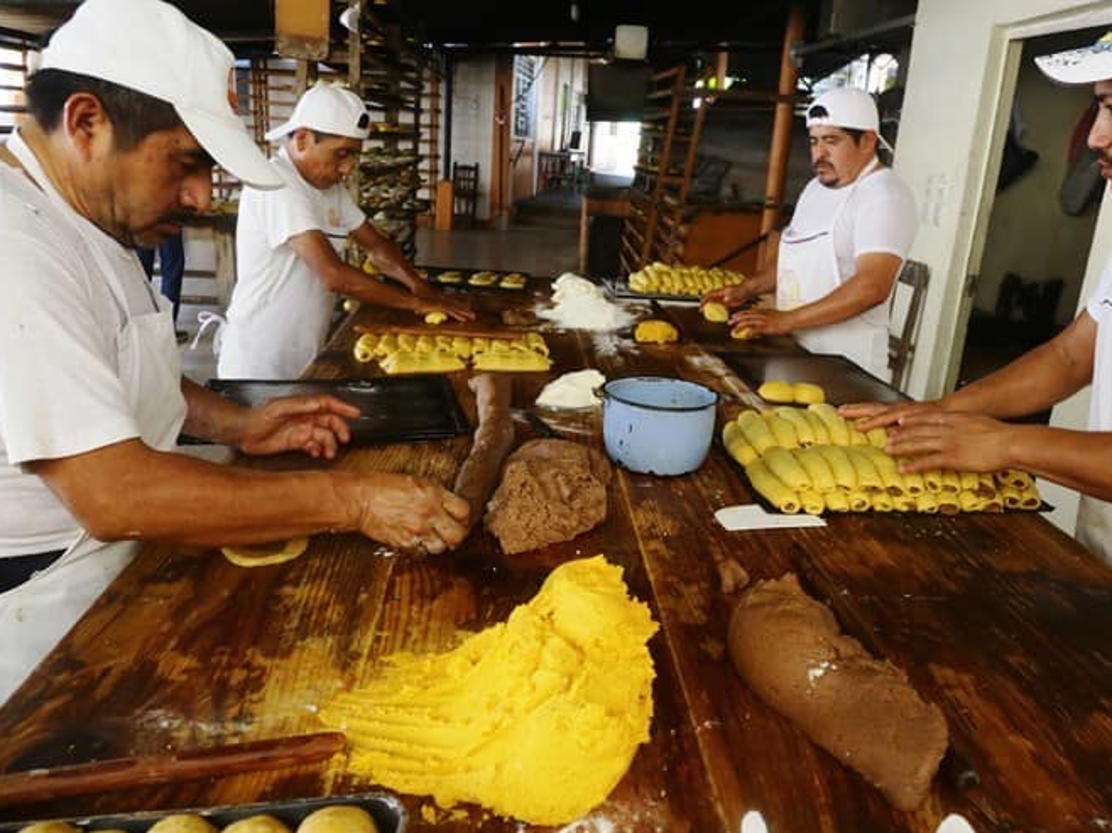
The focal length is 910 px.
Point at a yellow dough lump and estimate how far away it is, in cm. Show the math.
Location: (516, 705)
Edges: (354, 769), (648, 651)
Apparent size = √((648 − 354)² + (769 − 651)²) = 317 px
Actual size ≈ 37.4 cm
Depth = focal length × actual size ÷ apparent size = 910 × 37.4 ÷ 317 = 107.4 cm
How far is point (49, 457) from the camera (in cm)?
120.8
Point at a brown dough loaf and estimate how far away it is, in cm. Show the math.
Location: (837, 690)
Edges: (741, 598), (930, 778)
Apparent size = √((930 − 741)² + (778 − 598)²) = 261 px
Actual size ≈ 31.4 cm
Depth = focal length × actual size ÷ apparent size = 910 × 31.4 ÷ 261 = 109.5 cm
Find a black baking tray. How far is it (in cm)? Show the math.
Location: (372, 402)
Edges: (207, 382), (463, 416)
Apparent size = √((463 − 207)² + (416 − 382)²) = 258 px
Actual size ≈ 54.8 cm
Depth = focal length × actual size ÷ apparent size = 910 × 54.8 ÷ 258 = 193.3 cm
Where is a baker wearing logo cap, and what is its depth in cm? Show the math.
Location: (837, 240)
Edges: (820, 352), (864, 92)
Apparent size = √((864 − 820)² + (352 − 92)²) = 264 px
Actual size ≈ 79.2 cm
Depth = focal length × actual size ÷ apparent size = 910 × 79.2 ÷ 264 = 273.0 cm
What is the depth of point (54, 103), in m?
1.276
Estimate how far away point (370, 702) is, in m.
1.106
